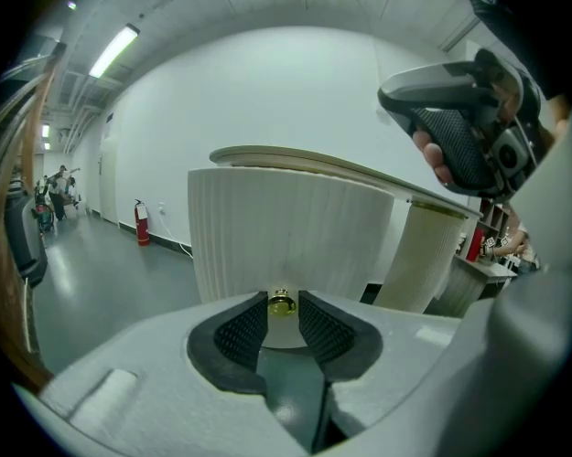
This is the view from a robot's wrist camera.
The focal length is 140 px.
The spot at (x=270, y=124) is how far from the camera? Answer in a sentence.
Along the camera's viewing axis, the spot at (x=270, y=124) is 77 centimetres out.
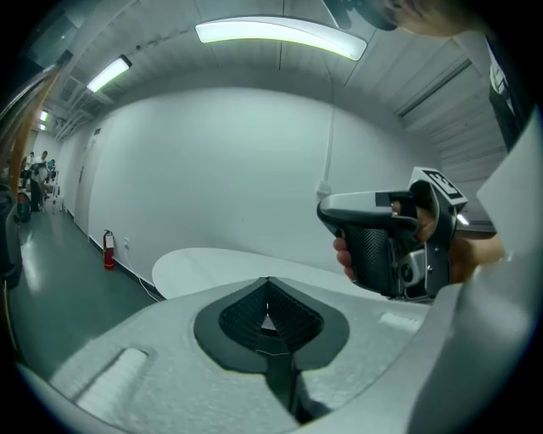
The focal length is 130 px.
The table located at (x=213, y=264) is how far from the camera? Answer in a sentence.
Along the camera's viewing axis, the table located at (x=213, y=264) is 58 centimetres out.
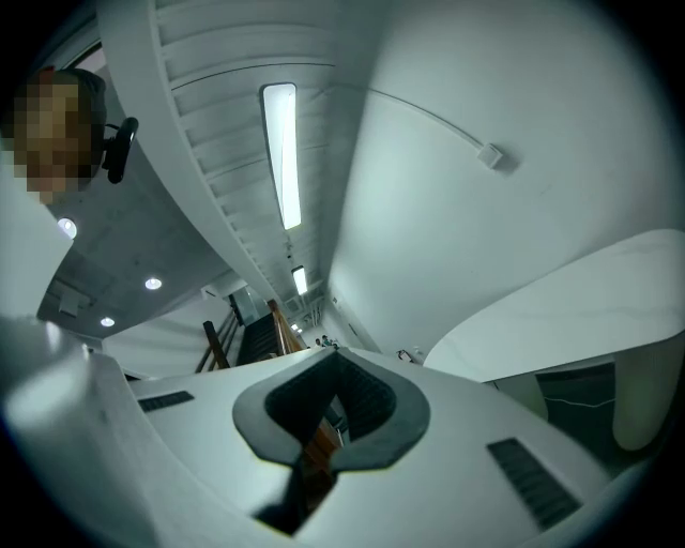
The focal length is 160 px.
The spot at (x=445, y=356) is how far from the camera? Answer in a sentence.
Along the camera's viewing axis, the spot at (x=445, y=356) is 67 centimetres out.
